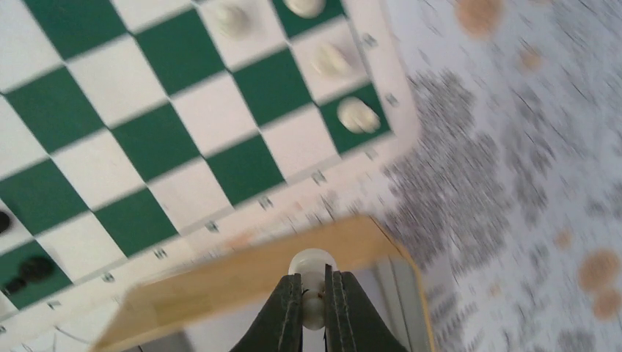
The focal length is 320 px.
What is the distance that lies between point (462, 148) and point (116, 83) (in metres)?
0.215

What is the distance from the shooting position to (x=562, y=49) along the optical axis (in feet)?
0.668

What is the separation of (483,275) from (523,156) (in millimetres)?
96

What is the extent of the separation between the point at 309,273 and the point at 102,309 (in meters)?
0.180

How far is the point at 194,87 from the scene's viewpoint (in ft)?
0.578

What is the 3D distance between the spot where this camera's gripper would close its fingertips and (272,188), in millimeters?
111

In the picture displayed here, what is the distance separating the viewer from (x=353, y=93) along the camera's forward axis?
0.625 ft

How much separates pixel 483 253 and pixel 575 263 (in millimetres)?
88

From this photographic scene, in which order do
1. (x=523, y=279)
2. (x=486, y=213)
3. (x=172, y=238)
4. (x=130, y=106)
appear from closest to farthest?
1. (x=130, y=106)
2. (x=172, y=238)
3. (x=486, y=213)
4. (x=523, y=279)

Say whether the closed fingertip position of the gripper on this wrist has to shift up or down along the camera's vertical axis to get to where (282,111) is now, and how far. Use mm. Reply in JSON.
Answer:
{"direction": "up", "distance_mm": 74}

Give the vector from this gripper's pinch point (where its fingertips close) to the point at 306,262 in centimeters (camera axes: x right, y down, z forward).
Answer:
(-0.4, -0.6, 0.9)

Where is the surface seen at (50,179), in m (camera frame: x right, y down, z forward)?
(-0.149, 0.000, 0.177)

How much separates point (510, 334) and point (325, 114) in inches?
9.83

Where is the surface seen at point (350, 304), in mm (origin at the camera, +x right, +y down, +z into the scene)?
(9, 28, 71)

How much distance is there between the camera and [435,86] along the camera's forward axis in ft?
0.650

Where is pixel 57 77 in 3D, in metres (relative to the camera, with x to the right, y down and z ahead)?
(-0.134, -0.053, 0.164)

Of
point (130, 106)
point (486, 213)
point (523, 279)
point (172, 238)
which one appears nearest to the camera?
point (130, 106)

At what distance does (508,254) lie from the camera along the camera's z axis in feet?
0.798

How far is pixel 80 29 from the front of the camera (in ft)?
0.526

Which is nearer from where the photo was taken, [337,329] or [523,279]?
[337,329]

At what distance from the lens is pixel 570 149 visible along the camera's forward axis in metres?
0.226

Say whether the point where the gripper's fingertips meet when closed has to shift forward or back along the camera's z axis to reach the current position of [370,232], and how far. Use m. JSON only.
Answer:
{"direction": "forward", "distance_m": 0.100}

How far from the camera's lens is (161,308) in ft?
0.581

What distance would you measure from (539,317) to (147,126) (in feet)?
1.103

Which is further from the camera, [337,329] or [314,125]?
[314,125]

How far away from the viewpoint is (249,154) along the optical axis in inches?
7.52
